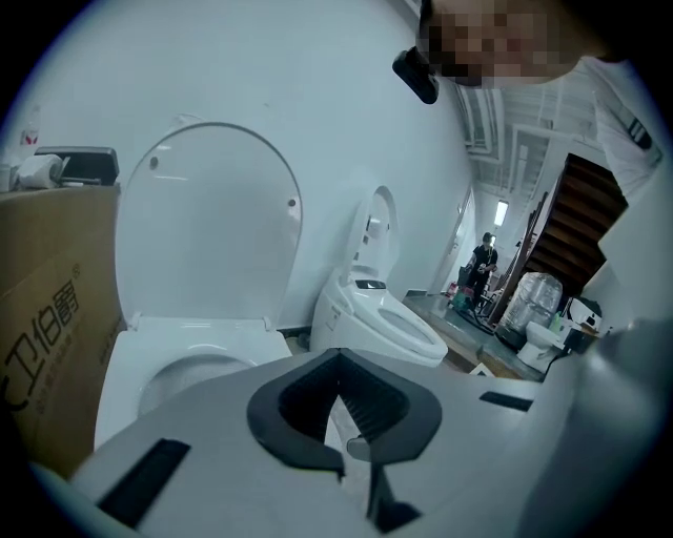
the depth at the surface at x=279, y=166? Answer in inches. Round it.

11

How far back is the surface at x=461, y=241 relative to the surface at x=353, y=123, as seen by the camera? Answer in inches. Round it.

81

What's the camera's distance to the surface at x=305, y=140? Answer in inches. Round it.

20

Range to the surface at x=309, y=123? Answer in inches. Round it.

19

